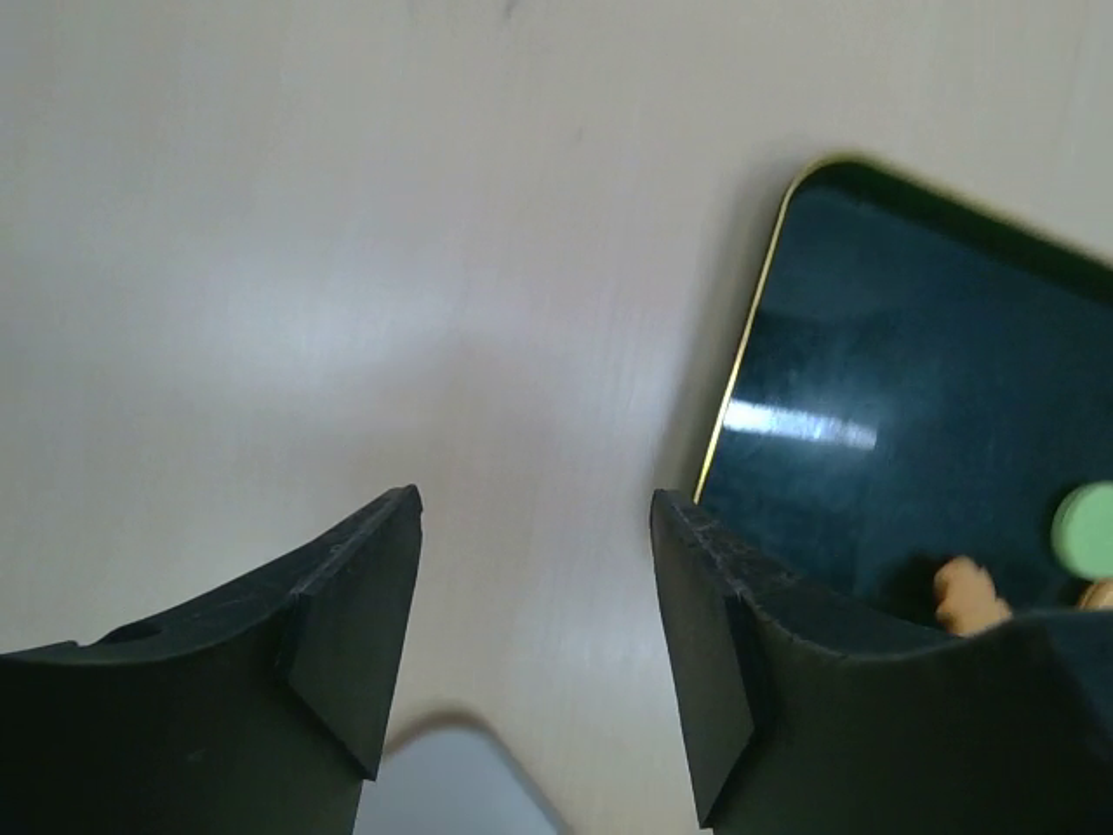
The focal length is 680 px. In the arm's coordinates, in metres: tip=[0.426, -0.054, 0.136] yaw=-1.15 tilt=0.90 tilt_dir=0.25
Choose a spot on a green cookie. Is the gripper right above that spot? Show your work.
Green cookie: pixel (1084, 521)
Where the gripper would land: (484, 468)
Error right in the picture ≈ 0.273 m
Error up in the picture ≈ -0.030 m
Picture right, in the arm's axes = (cos(yaw), sin(yaw)) = (cos(-1.15), sin(-1.15)) = (0.408, -0.913)
Picture up, in the arm's axes = (-sin(yaw), cos(yaw)) = (0.913, 0.408)
Move = error right × picture right + error up × picture up = 0.273 × (0.408, -0.913) + (-0.030) × (0.913, 0.408) = (0.084, -0.261) m
New position = tip + move = (0.426, -0.054) + (0.084, -0.261) = (0.510, -0.315) m
Distance to move = √(0.084² + (-0.261)²) = 0.274 m
Lined up (within 0.02 m)? 0.274 ≥ 0.02, so no
